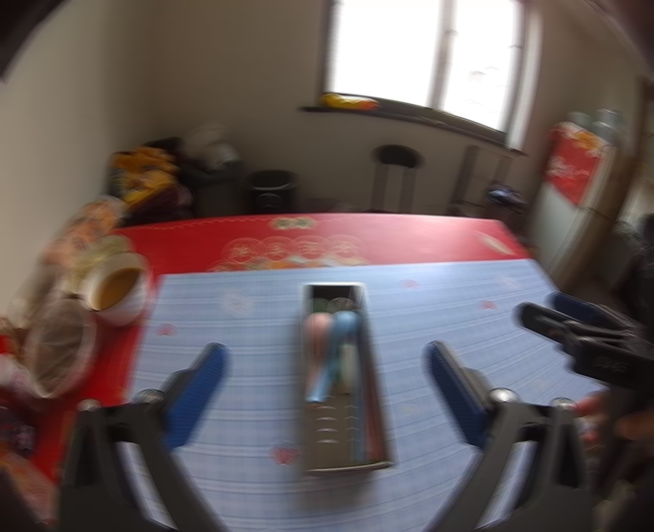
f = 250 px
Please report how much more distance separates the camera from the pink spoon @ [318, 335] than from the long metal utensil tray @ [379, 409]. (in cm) 9.0 centimetres
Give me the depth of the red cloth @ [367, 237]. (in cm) 58.2 centimetres
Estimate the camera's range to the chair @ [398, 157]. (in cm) 117.5 centimetres
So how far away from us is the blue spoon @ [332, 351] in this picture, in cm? 33.2 centimetres
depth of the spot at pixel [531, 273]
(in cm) 53.7 centimetres
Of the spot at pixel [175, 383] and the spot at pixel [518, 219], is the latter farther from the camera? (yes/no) Yes
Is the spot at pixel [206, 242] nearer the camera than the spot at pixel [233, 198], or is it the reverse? The spot at pixel [206, 242]
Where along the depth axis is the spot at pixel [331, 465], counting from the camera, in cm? 23.9 centimetres
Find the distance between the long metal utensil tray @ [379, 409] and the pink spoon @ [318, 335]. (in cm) 13.8 centimetres
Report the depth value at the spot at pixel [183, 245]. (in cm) 51.7 centimetres
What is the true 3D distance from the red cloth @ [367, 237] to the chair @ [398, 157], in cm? 83.4 centimetres
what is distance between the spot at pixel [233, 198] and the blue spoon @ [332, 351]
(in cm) 112.6 centimetres
